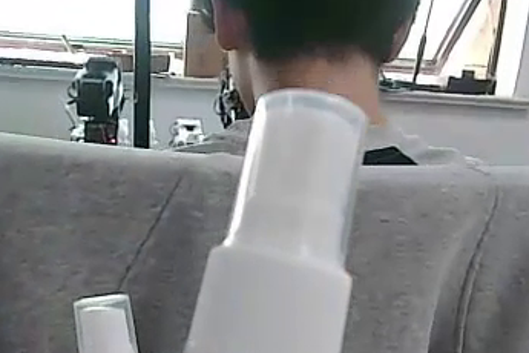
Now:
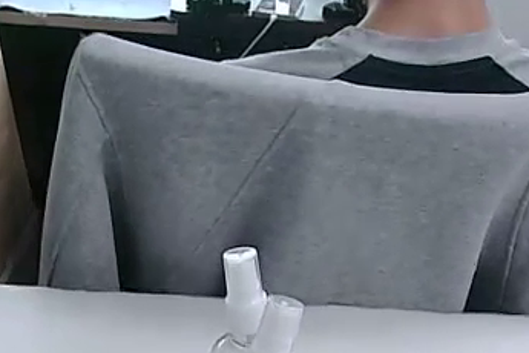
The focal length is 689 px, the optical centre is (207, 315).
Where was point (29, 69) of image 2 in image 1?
out of view
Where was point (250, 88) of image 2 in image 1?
[120, 159]
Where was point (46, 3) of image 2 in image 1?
out of view
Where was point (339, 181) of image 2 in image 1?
hidden
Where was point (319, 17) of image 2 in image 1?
hidden
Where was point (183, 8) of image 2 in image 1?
hidden
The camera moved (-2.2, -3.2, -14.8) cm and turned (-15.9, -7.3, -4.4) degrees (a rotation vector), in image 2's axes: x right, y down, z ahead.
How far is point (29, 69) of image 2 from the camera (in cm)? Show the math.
Match in image 1: out of view, so can't triangulate
Depth by eye ≈ 156.8 cm
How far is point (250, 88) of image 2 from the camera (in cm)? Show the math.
Match in image 1: (120, 159)
Lens distortion: small
With the camera's turn undone = (120, 159) rotated by (15.9, 7.3, 4.4) degrees = (225, -63)
Shift in y = -63 − 88 = -151 px
Pixels from centre = -63 − 315 = -378 px
Depth = (focal length × move down − pixels from centre × move ahead) / shift = (689 × (-3.2) − (-378) × (-14.8)) / (-151) = (-2204.8 − 5594.4) / (-151) = -7799.2 / (-151) = 51.7 cm
